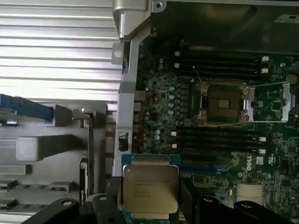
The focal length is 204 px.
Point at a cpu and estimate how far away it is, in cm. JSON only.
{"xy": [150, 188], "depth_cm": 13.7}
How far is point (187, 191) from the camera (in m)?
0.118
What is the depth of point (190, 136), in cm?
35.4
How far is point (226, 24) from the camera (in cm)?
26.8
